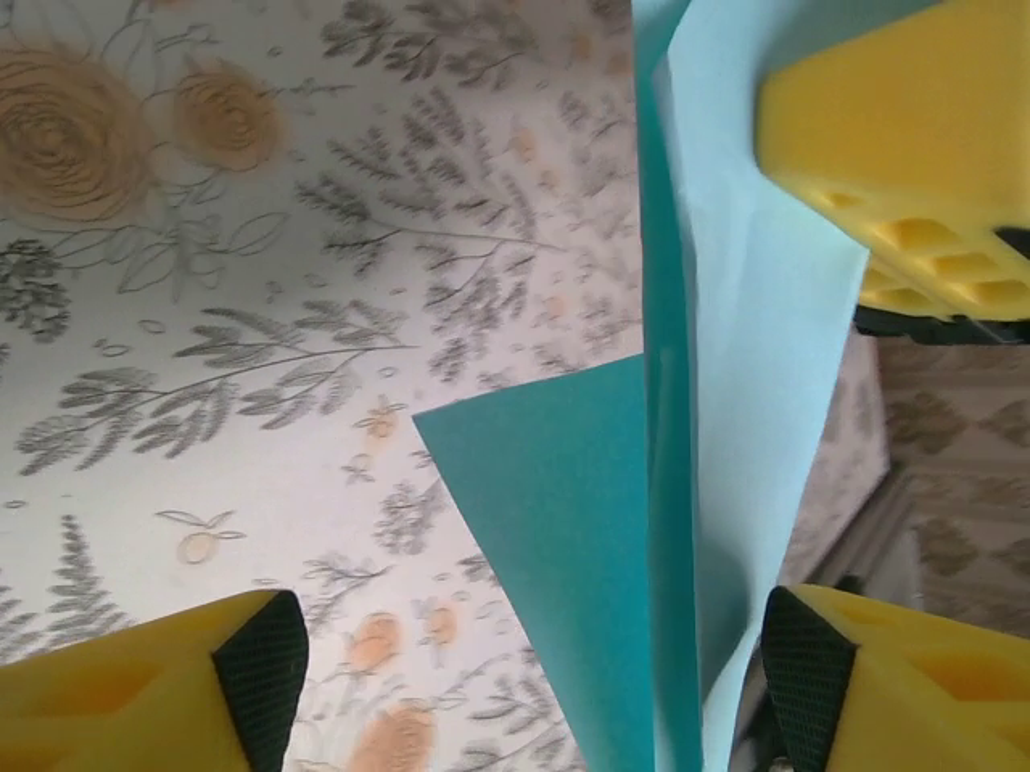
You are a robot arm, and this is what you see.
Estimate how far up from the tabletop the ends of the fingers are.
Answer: I'd estimate 11.0 cm.
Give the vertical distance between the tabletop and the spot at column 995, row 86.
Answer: Its height is 16.4 cm.
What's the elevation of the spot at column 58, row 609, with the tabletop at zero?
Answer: It's 0.0 cm up.
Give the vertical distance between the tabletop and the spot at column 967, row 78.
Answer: Its height is 16.1 cm.
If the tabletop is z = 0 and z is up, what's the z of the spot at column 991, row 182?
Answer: It's 16.3 cm up.
